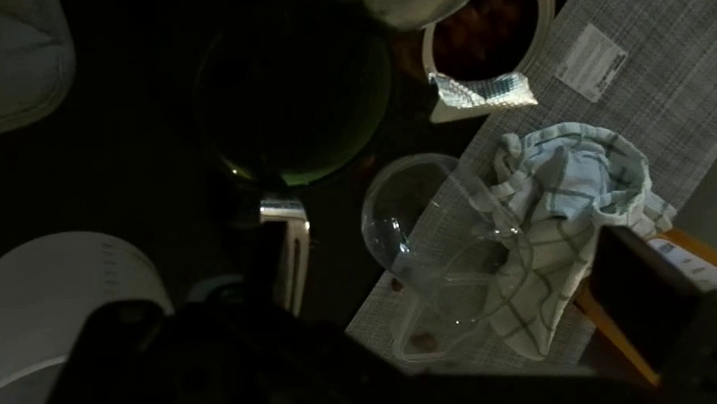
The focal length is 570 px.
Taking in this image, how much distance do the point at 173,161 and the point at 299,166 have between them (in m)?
0.116

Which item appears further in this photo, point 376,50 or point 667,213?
point 667,213

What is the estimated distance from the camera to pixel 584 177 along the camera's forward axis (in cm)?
43.6

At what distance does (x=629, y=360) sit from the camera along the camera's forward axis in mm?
582

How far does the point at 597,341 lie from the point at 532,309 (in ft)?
0.693

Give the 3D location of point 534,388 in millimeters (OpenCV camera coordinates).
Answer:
(28, 30, 95)

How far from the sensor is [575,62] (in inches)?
16.94

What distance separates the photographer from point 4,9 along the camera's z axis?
9.45 inches

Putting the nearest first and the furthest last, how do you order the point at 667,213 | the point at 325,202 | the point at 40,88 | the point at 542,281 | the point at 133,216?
1. the point at 40,88
2. the point at 133,216
3. the point at 325,202
4. the point at 542,281
5. the point at 667,213

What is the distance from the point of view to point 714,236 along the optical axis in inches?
26.64

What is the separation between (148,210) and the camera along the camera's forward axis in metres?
0.335

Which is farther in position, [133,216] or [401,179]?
[401,179]

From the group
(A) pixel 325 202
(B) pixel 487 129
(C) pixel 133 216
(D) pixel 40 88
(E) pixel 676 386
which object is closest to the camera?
(E) pixel 676 386

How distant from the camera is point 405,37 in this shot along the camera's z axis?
0.300m

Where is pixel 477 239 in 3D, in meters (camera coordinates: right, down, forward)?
(0.098, 0.030, 0.477)

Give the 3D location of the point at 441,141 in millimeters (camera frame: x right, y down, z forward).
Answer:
(60, -44, 413)

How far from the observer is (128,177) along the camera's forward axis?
1.044 feet

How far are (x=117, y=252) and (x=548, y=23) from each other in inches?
10.78

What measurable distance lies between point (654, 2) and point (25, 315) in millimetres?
461

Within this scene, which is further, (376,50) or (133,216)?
(133,216)

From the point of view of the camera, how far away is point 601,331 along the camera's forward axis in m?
0.635

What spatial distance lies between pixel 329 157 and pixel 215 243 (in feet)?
0.505

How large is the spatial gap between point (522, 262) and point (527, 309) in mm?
47
